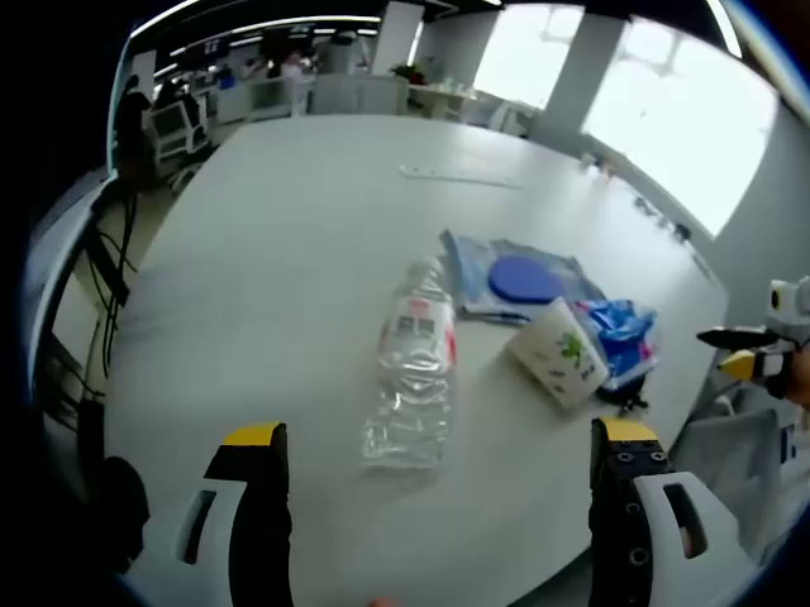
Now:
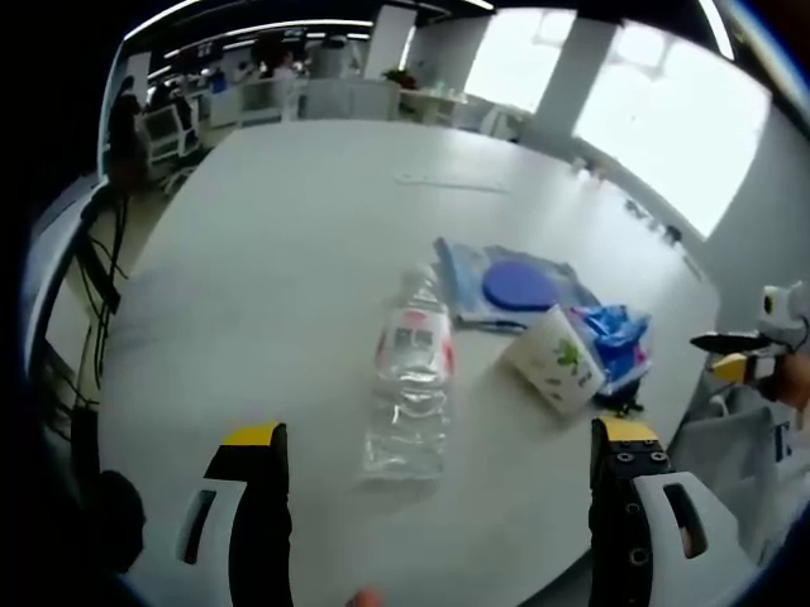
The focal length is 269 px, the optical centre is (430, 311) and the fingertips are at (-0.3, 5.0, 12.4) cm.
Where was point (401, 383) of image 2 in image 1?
[403, 371]
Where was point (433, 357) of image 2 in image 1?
[435, 345]
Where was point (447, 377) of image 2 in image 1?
[449, 366]
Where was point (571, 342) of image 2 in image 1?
[575, 334]
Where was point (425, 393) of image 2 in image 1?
[427, 381]
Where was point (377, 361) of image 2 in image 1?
[380, 348]
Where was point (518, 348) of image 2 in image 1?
[521, 340]
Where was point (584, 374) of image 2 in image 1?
[587, 368]
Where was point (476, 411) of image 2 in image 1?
[479, 401]
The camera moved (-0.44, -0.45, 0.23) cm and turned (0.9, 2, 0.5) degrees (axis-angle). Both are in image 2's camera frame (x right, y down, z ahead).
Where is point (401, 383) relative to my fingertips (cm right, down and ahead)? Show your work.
Same point in image 1: (403, 371)
Lens distortion: small
Without the rotation = (403, 371) rotated by (-0.9, -2, -0.5) degrees = (394, 376)
Disparity in x = 394 − 401 = -7 px, too small to triangulate
Estimated depth ≈ 16.2 cm
Right of the camera ≈ -1.8 cm
Down from the camera ≈ 4.5 cm
From the fingertips = (right, down, depth) − fingertips = (-1.8, 4.5, 16.2) − (-0.3, 5.0, 12.4) = (-1.5, -0.5, 3.8) cm
Between the fingers? no
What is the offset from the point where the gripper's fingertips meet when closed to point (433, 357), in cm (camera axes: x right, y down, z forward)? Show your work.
Same point in image 1: (435, 345)
Lens distortion: small
Without the rotation = (435, 345) rotated by (-0.9, -2, -0.5) degrees = (426, 349)
Disparity in y = 349 − 357 = -8 px, too small to triangulate
Estimated depth ≈ 17.1 cm
Right of the camera = (x − centre x) × depth / focal length = (433 − 430) × 17.1 / 269 = 0.2 cm
Down from the camera = (y − centre y) × depth / focal length = (357 − 311) × 17.1 / 269 = 2.9 cm
From the fingertips = (right, down, depth) − fingertips = (0.2, 2.9, 17.1) − (-0.3, 5.0, 12.4) = (0.5, -2.1, 4.7) cm
Between the fingers? no
